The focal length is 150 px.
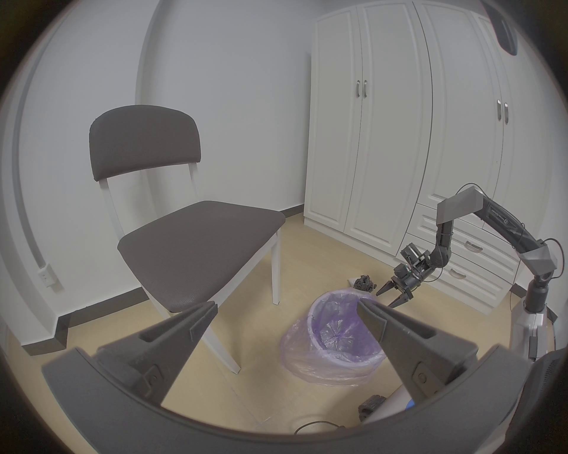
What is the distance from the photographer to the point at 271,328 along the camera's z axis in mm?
549

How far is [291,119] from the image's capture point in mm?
1109

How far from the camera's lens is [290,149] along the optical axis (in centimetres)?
122.7

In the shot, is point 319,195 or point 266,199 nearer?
point 319,195

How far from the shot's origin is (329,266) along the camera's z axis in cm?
89.7

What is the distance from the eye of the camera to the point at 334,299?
41.5cm

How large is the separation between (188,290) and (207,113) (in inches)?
38.22

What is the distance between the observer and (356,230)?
0.998 m

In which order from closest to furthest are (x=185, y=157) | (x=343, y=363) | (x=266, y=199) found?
(x=343, y=363) → (x=185, y=157) → (x=266, y=199)

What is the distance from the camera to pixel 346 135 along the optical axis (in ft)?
2.739

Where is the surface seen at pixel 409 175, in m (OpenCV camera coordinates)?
(0.666, -0.284, 0.647)

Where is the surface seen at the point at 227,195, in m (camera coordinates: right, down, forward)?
(-0.394, -0.228, 1.013)

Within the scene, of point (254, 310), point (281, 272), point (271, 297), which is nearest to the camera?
point (254, 310)

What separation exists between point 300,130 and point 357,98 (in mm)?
611

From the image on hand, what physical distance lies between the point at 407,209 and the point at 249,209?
83.5 centimetres

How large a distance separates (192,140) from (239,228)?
1.342 feet

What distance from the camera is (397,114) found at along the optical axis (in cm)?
57.1

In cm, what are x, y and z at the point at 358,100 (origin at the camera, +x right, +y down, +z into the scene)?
(44.2, -76.4, 68.4)

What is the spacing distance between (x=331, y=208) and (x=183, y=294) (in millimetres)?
1069

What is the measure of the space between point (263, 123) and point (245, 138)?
190 millimetres

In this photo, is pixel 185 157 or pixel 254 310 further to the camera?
pixel 254 310

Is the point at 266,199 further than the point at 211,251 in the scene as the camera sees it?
Yes

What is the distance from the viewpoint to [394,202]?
0.758 m
